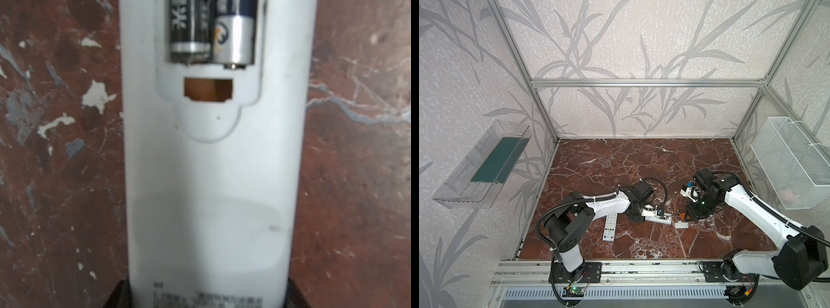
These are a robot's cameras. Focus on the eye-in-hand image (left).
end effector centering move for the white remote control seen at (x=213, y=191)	right by 2 millimetres, then up by 44 millimetres
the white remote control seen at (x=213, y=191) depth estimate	72 millimetres
